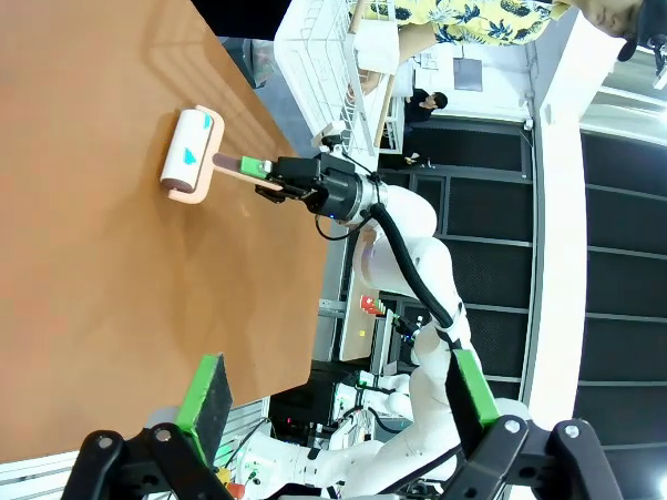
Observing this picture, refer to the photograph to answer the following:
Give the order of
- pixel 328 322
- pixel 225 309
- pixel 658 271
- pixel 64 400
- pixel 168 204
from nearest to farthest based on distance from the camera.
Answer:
pixel 64 400 < pixel 168 204 < pixel 225 309 < pixel 328 322 < pixel 658 271

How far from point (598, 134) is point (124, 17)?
4.55m

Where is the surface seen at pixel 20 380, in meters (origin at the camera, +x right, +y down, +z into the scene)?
(-0.288, 0.120, 0.275)

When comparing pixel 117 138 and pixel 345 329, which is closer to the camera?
pixel 117 138

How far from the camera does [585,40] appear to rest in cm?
239.1

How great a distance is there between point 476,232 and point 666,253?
7.139 ft

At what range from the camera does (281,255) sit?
92.9 cm

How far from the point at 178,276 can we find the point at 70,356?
0.22 m

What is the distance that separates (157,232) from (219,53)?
30.4cm

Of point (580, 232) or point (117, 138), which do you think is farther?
point (580, 232)

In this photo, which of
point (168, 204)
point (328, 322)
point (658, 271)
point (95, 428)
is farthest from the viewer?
point (658, 271)

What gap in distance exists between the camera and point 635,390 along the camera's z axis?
3054 millimetres

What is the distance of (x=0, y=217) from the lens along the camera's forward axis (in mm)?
253

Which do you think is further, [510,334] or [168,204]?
[510,334]

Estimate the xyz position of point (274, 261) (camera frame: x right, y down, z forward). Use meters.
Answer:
(-0.132, 0.025, 0.891)

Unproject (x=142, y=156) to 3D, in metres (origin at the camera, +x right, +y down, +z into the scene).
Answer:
(-0.228, -0.111, 0.435)

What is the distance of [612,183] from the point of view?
3.44m

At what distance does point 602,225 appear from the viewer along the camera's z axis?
3.41m

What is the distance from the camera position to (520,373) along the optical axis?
3.49 meters

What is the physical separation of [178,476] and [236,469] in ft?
3.21

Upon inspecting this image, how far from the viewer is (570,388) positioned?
317.7cm

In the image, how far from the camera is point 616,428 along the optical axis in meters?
3.04

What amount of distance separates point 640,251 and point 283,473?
4057mm
